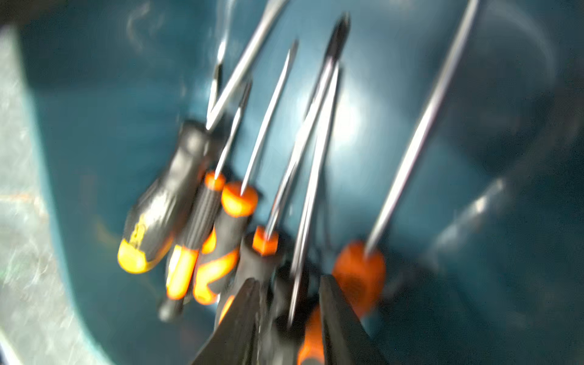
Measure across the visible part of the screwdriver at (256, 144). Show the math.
Real size ≈ 14.3 cm
Opposite edges: (203, 304), (289, 49)
Size in pixels = √((289 − 203)² + (304 − 49)²) = 269 px
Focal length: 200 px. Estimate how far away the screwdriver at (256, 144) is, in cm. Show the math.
Distance = focal length × real size / size in pixels = 200 × 14.3 / 269 = 10.6 cm
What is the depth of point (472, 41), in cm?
7.1
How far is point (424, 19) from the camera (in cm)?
7.4
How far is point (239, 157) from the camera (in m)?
0.116
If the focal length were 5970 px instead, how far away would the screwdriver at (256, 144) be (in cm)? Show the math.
Distance = focal length × real size / size in pixels = 5970 × 14.3 / 269 = 317.4 cm
